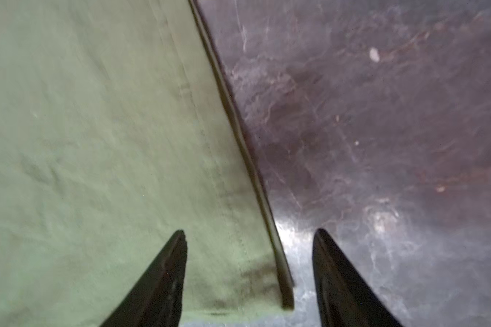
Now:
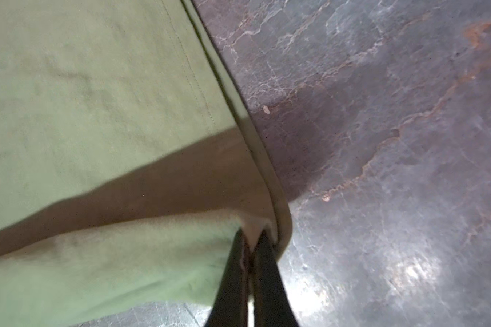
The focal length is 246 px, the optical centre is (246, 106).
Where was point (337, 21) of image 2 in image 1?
out of view
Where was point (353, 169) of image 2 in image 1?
[489, 156]
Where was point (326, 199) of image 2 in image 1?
[441, 189]
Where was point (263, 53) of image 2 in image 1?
out of view
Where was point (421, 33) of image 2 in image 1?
out of view
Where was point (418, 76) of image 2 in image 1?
out of view
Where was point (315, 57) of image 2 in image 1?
out of view
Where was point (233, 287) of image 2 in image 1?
on the gripper
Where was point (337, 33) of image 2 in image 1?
out of view
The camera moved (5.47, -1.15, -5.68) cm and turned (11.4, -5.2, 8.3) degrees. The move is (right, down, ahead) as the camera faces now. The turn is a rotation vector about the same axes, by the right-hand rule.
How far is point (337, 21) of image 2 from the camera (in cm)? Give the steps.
Match in image 1: out of view, so can't triangulate
Depth by eye ≈ 16.2 cm
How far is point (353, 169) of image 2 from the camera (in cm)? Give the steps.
Match in image 1: (489, 156)
Lens distortion: small
Corrected for the turn = (489, 156) rotated by (-11.4, 5.2, -8.3) degrees = (562, 174)
Parallax in x = 562 - 353 = 209 px
Pixels from centre = 562 - 246 = 316 px
Depth = (focal length * move right - pixels from centre * move ahead) / parallax = (246 * 5.47 - 316 * (-5.68)) / 209 = (1345.62 - (-1794.88)) / 209 = 3140.5 / 209 = 15.0 cm
